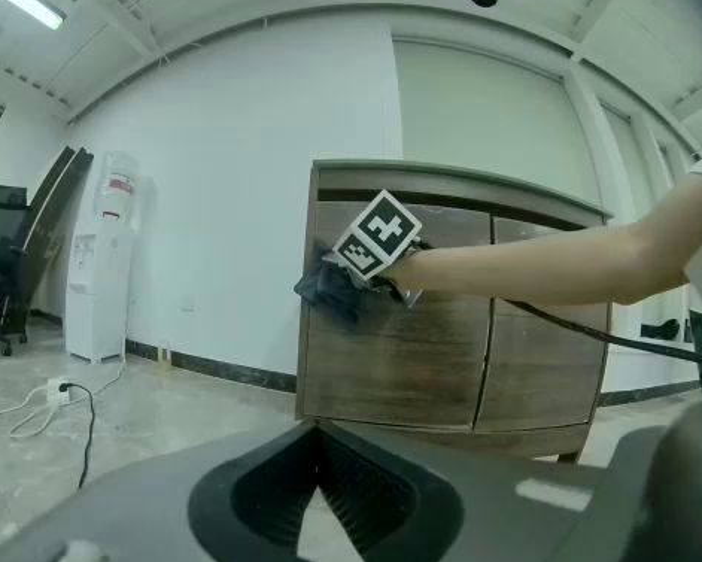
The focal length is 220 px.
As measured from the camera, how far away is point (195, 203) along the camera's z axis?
1.017m

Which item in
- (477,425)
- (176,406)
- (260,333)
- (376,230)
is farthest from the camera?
(260,333)

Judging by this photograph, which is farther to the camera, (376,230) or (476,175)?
(476,175)

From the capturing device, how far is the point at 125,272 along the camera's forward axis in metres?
0.925

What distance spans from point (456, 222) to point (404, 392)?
34.9 centimetres

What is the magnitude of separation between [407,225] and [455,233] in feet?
0.749

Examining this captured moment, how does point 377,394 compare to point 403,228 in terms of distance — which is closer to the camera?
point 403,228

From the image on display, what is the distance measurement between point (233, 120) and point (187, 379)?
4.784 ft

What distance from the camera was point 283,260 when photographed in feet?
3.172

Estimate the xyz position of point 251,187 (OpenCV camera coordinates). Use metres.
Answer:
(-0.476, -0.481, 1.015)

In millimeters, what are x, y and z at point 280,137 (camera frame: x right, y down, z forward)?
(-333, -754, 1044)

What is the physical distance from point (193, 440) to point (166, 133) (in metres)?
1.822

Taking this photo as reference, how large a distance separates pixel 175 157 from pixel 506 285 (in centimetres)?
168.5

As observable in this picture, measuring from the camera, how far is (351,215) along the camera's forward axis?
44.2 centimetres

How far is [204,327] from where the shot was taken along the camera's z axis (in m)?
0.940

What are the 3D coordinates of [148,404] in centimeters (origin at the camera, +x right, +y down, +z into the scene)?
(-71.6, 43.2, 52.0)

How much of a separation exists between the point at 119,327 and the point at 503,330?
1697 millimetres

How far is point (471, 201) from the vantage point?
44.2 cm

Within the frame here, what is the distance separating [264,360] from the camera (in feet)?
3.012

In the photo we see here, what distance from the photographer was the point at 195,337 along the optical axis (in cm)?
93.5

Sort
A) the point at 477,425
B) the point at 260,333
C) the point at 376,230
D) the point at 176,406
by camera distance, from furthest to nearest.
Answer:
the point at 260,333 → the point at 176,406 → the point at 477,425 → the point at 376,230

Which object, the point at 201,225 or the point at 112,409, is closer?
the point at 112,409

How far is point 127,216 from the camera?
37.19 inches
